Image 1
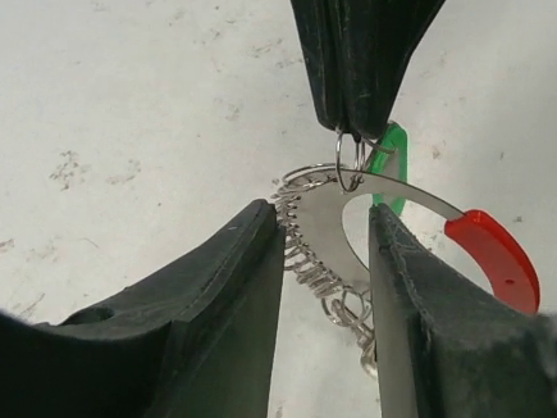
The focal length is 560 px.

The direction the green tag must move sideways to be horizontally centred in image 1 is left.
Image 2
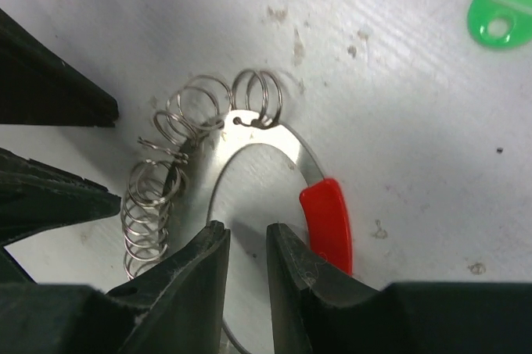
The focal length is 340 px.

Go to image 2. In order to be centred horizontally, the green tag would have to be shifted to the left.
